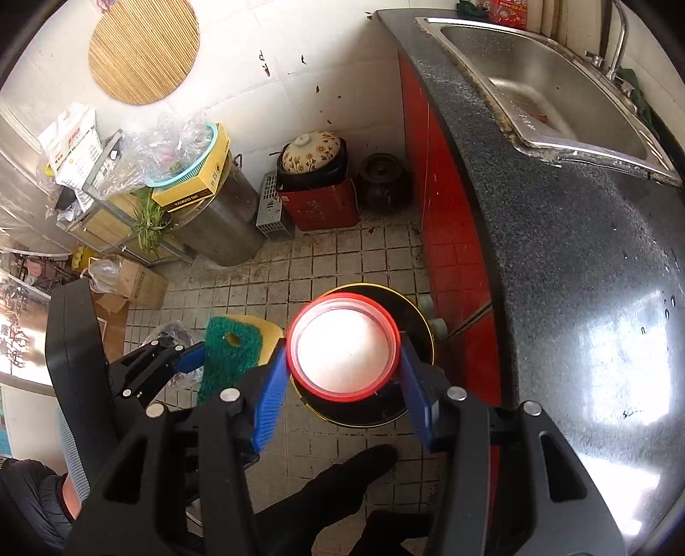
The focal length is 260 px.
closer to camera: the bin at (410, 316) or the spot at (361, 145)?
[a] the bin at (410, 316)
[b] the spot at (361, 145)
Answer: [a] the bin at (410, 316)
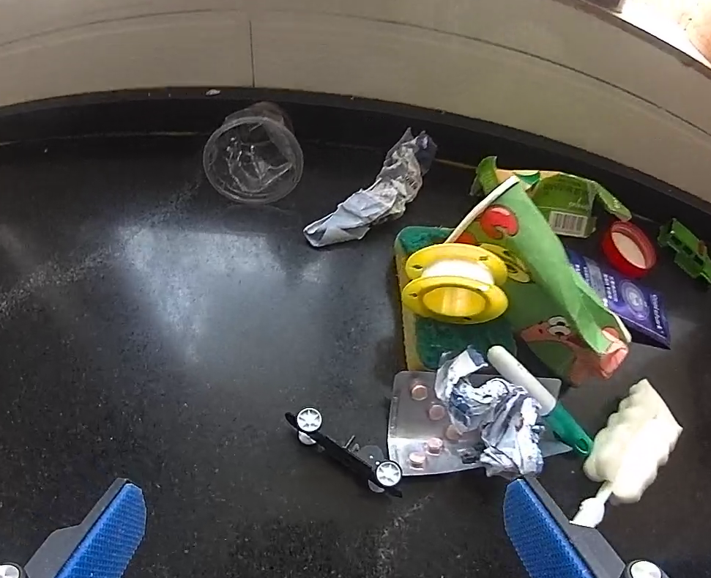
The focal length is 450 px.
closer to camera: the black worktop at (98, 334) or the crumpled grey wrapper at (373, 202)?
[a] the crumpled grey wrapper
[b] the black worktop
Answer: [b] the black worktop
